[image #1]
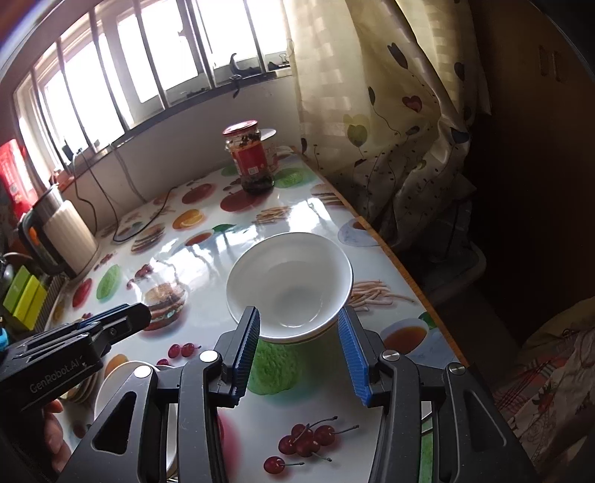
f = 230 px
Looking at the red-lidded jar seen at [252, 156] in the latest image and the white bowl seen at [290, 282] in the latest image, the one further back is the red-lidded jar.
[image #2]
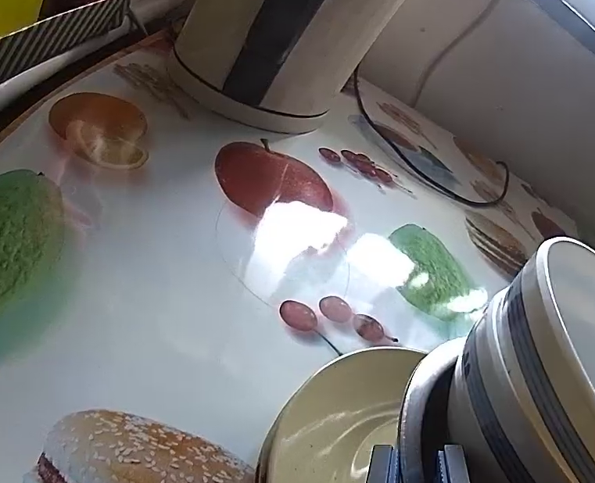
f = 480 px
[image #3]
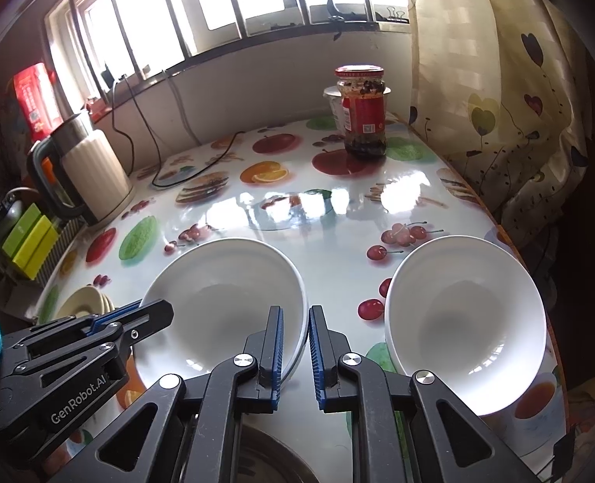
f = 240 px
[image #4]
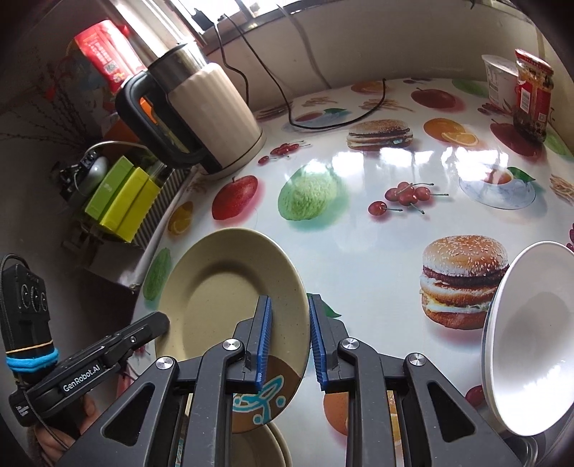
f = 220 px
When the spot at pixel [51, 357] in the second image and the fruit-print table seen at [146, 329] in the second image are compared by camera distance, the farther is the fruit-print table seen at [146, 329] in the second image.
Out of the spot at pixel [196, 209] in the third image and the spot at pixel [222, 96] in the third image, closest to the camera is the spot at pixel [196, 209] in the third image.
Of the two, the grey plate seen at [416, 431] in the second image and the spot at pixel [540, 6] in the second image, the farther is the spot at pixel [540, 6] in the second image.
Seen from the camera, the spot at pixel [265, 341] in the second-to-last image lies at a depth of 88mm.
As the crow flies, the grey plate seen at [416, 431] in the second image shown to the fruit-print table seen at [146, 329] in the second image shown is 125mm.
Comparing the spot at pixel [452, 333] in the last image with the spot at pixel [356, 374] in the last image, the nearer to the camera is the spot at pixel [356, 374] in the last image.
